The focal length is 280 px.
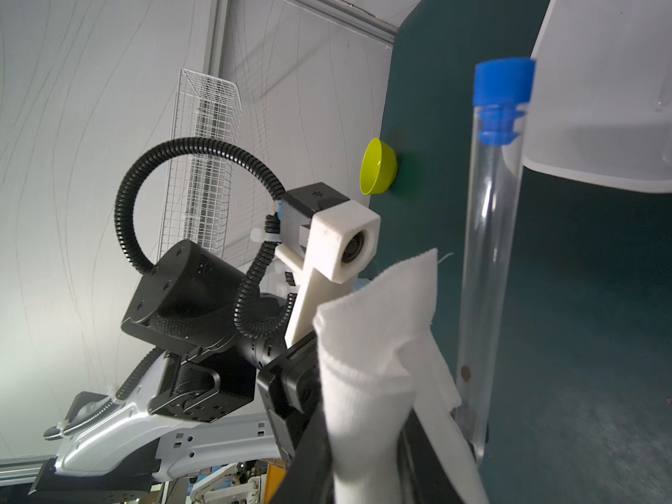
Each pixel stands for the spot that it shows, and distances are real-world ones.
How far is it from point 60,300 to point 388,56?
0.87 meters

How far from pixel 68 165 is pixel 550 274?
2.614ft

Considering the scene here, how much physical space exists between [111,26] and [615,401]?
885 millimetres

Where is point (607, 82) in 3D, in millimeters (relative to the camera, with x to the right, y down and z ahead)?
(231, -134, 219)

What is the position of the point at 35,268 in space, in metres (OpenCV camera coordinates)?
(-0.565, 0.029, 0.585)

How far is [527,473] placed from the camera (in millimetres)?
251

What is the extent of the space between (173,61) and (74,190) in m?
0.30

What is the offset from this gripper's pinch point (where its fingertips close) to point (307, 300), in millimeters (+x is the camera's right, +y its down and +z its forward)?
(-23, -24, 59)

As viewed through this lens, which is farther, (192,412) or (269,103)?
(269,103)

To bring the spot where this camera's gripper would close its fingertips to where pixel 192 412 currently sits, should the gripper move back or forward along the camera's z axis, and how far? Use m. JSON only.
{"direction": "forward", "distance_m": 0.161}

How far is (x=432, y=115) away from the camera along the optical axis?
47.5 centimetres

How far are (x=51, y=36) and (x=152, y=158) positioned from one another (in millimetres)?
634

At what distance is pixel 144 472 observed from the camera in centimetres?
38.2

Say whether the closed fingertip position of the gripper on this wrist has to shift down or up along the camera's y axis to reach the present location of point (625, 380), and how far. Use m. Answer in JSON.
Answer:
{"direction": "down", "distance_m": 0.039}

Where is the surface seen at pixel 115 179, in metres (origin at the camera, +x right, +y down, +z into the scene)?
(-0.434, -0.136, 0.596)

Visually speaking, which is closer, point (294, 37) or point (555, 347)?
point (555, 347)

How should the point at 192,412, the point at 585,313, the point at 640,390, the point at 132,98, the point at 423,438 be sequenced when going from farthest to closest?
1. the point at 132,98
2. the point at 192,412
3. the point at 585,313
4. the point at 640,390
5. the point at 423,438

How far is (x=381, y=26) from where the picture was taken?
66.9 cm

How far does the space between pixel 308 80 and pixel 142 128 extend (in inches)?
14.24

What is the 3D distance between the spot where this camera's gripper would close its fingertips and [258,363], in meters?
0.15

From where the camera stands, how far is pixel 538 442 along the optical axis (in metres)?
0.24

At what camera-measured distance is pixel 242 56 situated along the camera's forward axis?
0.63 meters

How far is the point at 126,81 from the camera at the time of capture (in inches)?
22.82

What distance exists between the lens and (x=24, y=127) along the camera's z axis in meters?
0.56

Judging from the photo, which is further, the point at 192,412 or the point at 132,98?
the point at 132,98

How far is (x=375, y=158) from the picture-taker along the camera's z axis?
0.59m

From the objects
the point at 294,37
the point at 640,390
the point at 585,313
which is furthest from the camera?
the point at 294,37
